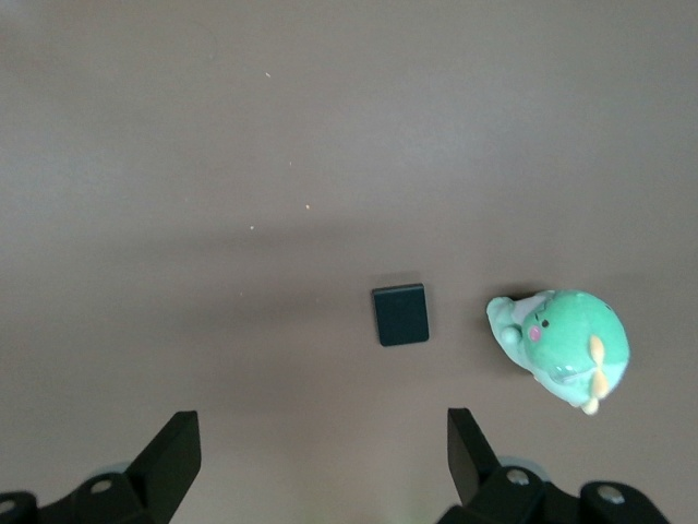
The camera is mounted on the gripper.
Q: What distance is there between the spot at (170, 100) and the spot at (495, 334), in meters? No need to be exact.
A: 0.53m
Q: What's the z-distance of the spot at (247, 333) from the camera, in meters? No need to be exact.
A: 0.62m
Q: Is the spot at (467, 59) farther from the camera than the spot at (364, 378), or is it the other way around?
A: The spot at (364, 378)
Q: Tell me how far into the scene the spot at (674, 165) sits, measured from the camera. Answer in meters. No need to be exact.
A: 0.54m
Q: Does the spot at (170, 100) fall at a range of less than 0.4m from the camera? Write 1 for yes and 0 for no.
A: 0
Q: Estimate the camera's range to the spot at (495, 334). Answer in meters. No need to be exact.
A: 0.56m
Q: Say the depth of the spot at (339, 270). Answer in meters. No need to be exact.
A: 0.59m
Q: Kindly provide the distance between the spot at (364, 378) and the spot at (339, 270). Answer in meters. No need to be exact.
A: 0.17m
